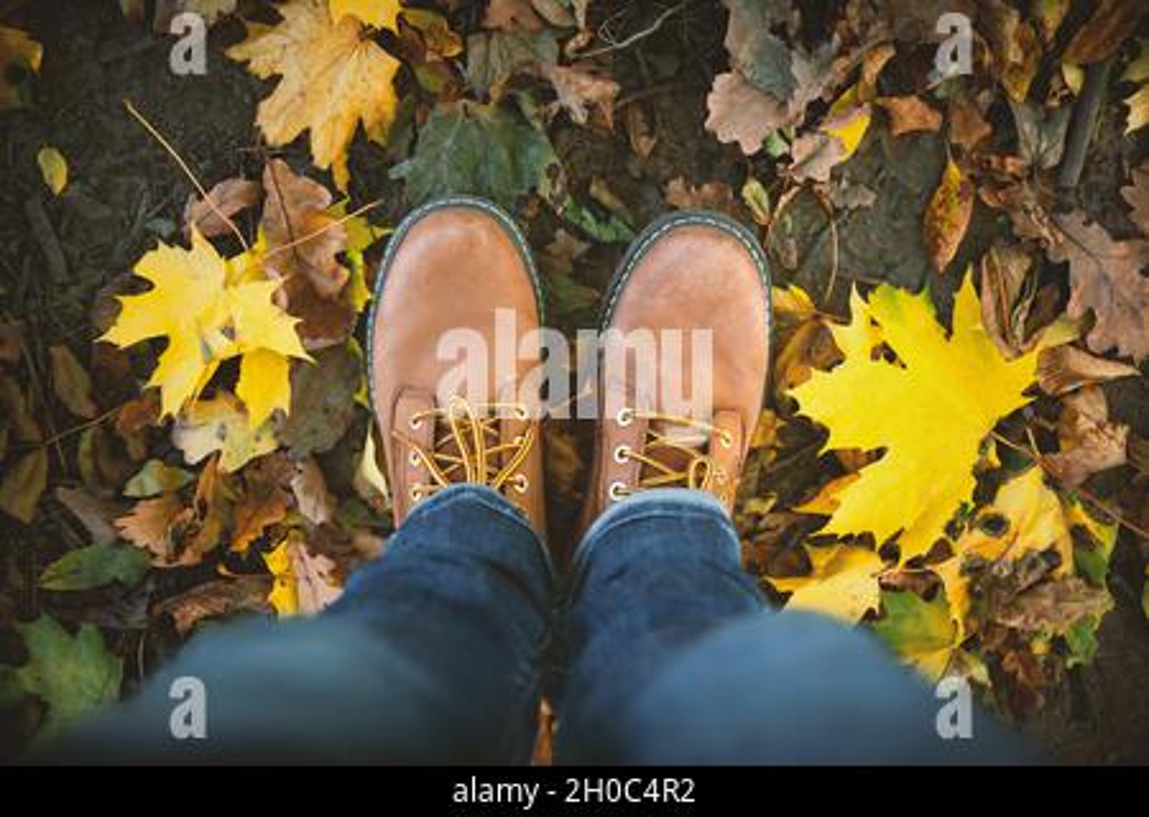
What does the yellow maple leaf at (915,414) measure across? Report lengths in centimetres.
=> 16.4 cm
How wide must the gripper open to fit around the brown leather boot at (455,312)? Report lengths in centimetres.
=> 10.8 cm
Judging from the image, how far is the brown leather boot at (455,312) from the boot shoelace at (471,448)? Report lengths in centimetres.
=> 9.2 cm
